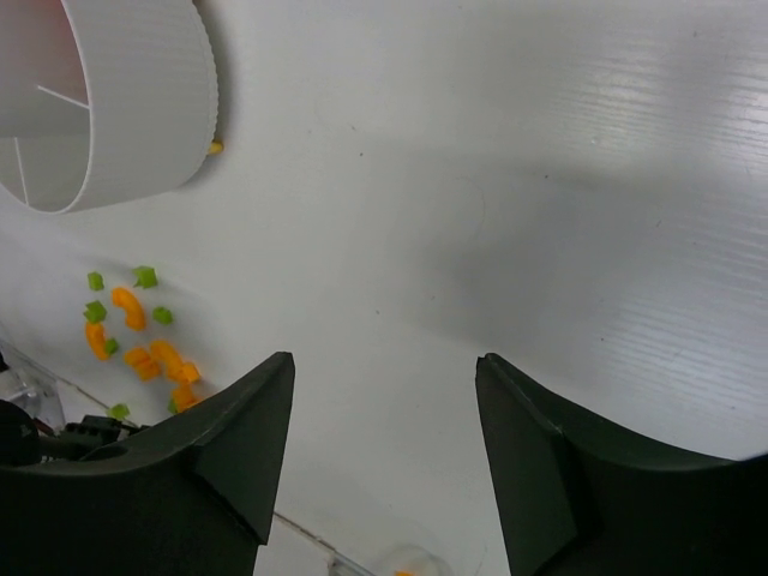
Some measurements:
Q1. In a per-half count of items, which half's total, right or left, does the orange lego at [124, 299] add to?
A1. Left

Q2. To make more packing room between the gripper and the orange lego at [124, 299], which direction should the orange lego at [124, 299] be pushed, as seen from the camera, right or left?
A2. Left

